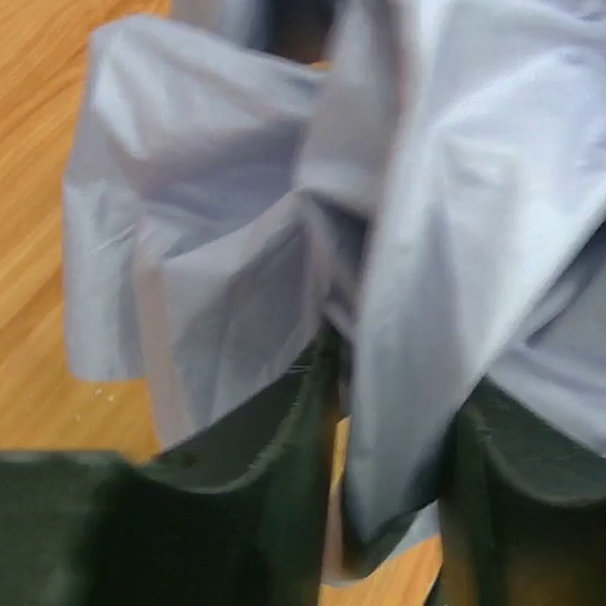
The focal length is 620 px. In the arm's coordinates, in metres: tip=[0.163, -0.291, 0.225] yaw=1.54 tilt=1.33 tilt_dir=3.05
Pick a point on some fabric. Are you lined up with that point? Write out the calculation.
Fabric: at (502, 192)
Going straight down, the gripper lands at: (384, 341)
Offset right in the picture: about 0.004 m
Offset up in the picture: about 0.004 m
Picture right, in the arm's axes = (cos(yaw), sin(yaw)) = (cos(1.54), sin(1.54)) = (0.031, 1.000)
Picture up, in the arm's axes = (-sin(yaw), cos(yaw)) = (-1.000, 0.031)
Move = offset right * picture right + offset up * picture up = 0.004 * (0.031, 1.000) + 0.004 * (-1.000, 0.031) = (-0.004, 0.004) m
Goal = tip + move = (0.163, -0.291) + (-0.004, 0.004) = (0.159, -0.287) m
Length of the move = sqrt((-0.004)^2 + 0.004^2) = 0.006 m
Lined up (within 0.02 m)? 0.006 < 0.02, so yes
